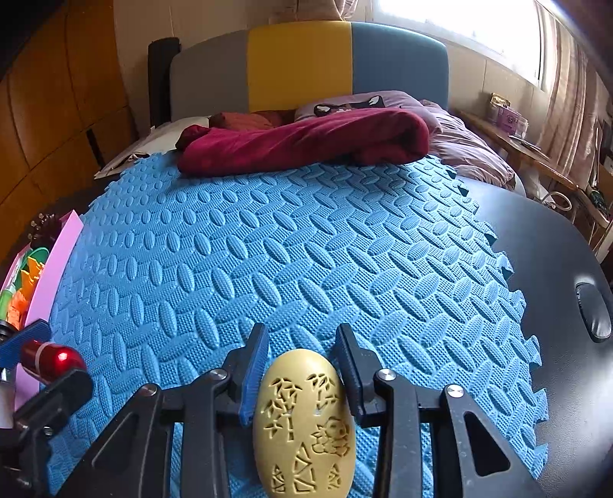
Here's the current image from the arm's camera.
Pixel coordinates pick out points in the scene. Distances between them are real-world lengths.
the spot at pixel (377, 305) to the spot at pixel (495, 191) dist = 34.2 cm.
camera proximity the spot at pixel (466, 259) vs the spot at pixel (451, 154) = The spot at pixel (466, 259).
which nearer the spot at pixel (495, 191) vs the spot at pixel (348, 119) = The spot at pixel (348, 119).
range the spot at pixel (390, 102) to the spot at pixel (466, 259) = 55.0 cm.
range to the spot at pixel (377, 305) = 13.9 cm.
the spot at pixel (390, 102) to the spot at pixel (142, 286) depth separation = 32.9 cm.
